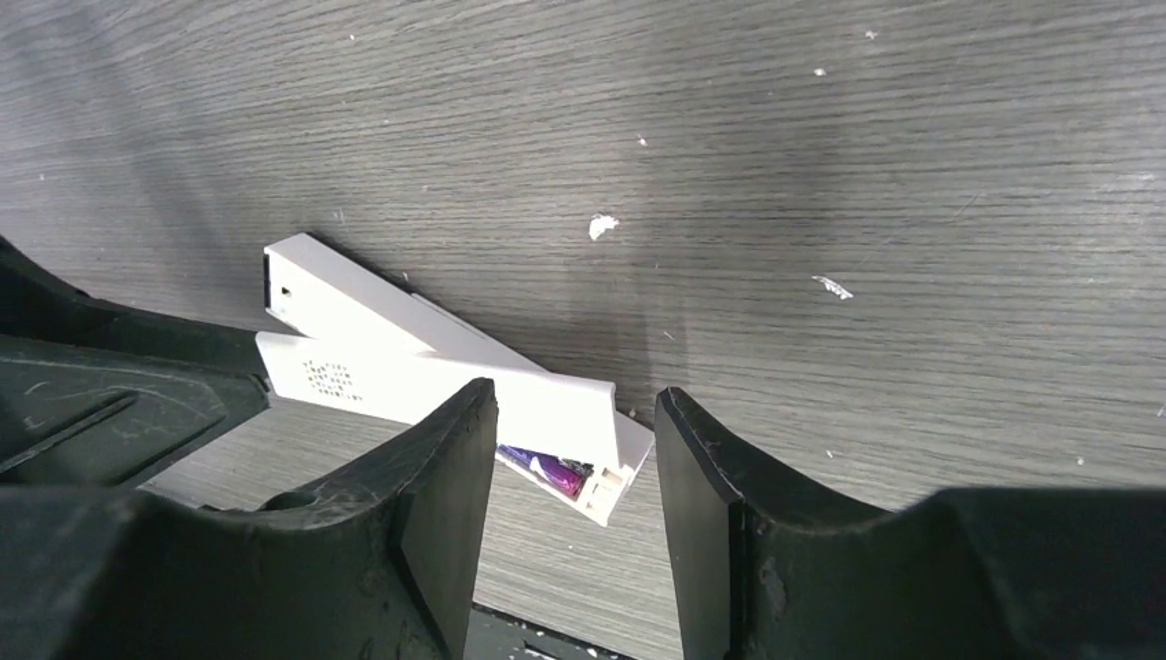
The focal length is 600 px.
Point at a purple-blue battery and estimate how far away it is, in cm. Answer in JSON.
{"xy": [541, 464], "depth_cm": 19.3}
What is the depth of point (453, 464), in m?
0.102
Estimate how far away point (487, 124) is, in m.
0.174
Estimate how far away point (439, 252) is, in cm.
20.4
